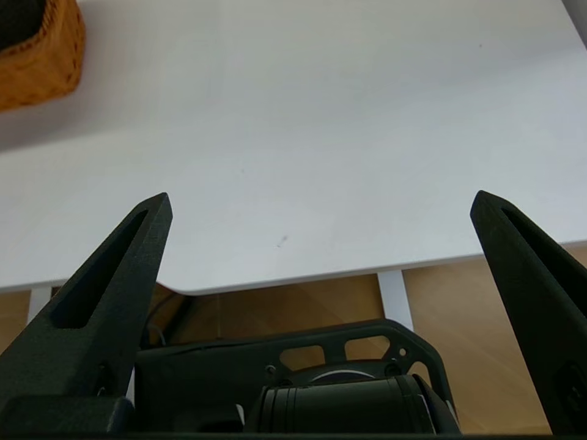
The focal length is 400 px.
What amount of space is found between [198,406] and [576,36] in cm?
45.8

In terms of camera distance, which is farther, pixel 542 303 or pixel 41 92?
pixel 41 92

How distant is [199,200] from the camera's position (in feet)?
1.158

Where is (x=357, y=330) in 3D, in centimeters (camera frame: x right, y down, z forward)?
(4.5, 7.9, 28.4)

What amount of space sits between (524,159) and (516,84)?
7.8 centimetres

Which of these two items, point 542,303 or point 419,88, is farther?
point 419,88

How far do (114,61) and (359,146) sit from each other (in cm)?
29.5

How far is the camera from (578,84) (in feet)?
1.150

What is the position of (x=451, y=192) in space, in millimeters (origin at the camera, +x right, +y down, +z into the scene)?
(129, -23, 327)

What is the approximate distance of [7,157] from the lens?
40.2cm

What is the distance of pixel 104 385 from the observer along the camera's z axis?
7.8 centimetres

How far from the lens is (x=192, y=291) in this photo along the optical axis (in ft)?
1.060

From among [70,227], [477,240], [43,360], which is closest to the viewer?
[43,360]

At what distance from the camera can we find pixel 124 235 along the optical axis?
4.05 inches

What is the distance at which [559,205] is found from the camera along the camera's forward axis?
1.021 feet

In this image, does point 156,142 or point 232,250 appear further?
point 156,142

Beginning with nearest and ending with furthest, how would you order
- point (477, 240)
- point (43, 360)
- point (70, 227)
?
point (43, 360) < point (477, 240) < point (70, 227)

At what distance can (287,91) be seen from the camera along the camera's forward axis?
0.389 m

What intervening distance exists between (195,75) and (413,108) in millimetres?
224

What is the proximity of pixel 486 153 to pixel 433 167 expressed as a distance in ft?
0.152

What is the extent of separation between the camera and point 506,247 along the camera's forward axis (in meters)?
0.103

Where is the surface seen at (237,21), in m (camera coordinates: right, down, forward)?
(-0.062, -0.220, 0.434)

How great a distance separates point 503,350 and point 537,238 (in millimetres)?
997
